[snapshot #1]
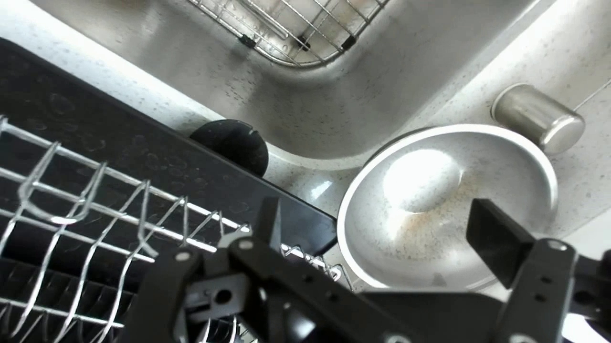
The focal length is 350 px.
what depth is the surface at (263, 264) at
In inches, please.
4.1 in
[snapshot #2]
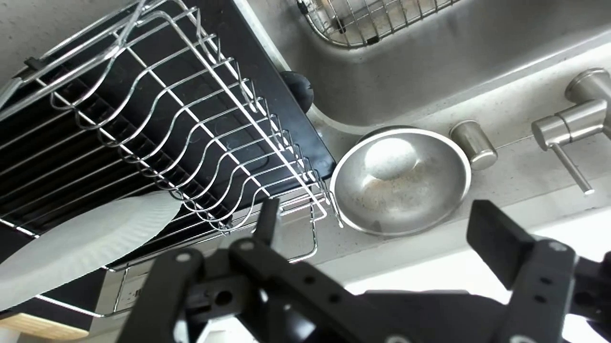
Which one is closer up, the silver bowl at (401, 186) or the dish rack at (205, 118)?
the dish rack
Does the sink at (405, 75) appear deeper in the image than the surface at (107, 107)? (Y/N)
Y
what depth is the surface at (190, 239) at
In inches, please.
22.4 in
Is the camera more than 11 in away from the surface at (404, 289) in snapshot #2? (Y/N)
Y
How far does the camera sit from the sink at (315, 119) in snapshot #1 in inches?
17.6 in
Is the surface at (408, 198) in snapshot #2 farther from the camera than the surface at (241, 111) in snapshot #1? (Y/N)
Y
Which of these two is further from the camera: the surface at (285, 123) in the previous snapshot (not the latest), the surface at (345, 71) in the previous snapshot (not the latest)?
the surface at (345, 71) in the previous snapshot (not the latest)
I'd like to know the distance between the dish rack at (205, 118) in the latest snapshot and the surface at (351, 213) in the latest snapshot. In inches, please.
10.5 in
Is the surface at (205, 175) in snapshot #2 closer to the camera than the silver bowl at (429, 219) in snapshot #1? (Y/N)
N
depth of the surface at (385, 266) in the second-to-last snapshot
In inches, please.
15.0 in
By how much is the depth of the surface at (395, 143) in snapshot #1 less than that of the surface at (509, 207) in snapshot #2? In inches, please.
9.2 in
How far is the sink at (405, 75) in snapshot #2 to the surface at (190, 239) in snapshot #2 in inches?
17.5 in
